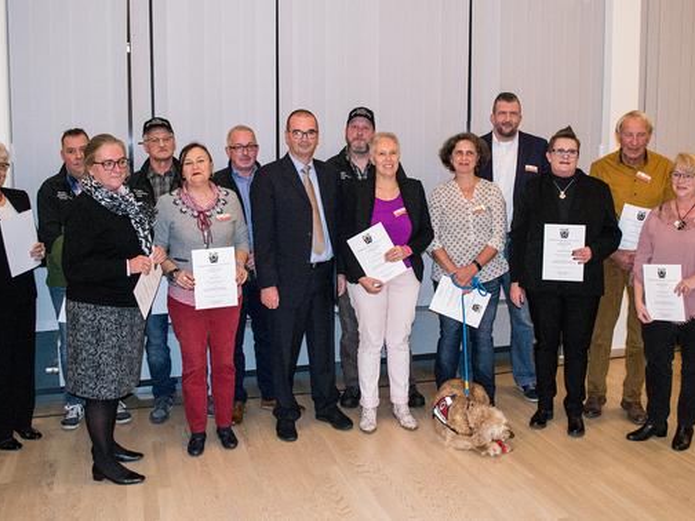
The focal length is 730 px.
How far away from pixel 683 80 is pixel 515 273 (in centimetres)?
301

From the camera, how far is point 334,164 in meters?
4.29

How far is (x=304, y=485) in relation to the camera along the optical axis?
326cm

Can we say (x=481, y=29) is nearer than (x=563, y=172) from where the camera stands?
No

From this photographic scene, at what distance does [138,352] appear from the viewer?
3.28 m

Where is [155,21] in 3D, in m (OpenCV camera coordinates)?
(-1.23, -1.53, 4.69)

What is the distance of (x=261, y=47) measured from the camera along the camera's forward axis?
4.92 m

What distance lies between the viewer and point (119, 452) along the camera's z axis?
3.59 metres

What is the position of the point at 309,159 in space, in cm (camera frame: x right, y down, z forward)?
(-20, -53, 381)

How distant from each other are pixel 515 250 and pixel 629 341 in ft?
3.10

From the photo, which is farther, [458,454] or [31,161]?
[31,161]

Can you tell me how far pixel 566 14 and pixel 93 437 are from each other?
175 inches

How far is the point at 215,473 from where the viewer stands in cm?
342

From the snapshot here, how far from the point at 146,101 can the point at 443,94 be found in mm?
2087

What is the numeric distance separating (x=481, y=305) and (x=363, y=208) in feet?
2.79

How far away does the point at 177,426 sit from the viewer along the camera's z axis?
4.12 metres

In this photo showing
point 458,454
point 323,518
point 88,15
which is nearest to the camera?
point 323,518

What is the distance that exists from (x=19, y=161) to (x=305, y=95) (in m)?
1.87

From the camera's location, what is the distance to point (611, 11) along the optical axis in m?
5.44

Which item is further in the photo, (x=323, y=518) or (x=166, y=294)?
(x=166, y=294)

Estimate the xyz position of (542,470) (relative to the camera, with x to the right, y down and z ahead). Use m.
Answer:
(0.92, 0.99, 3.39)

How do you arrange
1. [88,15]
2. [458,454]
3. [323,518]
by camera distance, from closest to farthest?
1. [323,518]
2. [458,454]
3. [88,15]

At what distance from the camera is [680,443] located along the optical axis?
11.8ft
